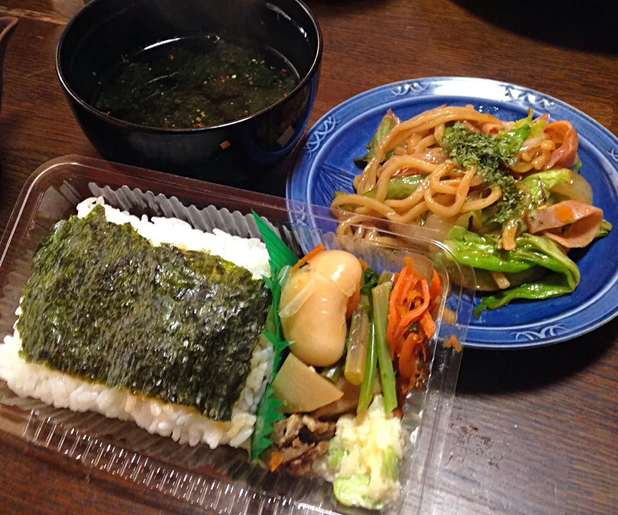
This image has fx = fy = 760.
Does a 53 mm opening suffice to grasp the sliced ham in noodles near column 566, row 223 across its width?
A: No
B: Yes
B
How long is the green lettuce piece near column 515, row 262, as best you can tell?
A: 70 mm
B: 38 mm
A
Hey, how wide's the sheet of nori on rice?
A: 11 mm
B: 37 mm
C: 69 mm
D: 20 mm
C
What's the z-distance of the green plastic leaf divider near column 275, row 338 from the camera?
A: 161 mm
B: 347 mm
B
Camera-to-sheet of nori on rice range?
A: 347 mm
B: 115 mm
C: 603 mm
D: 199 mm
A
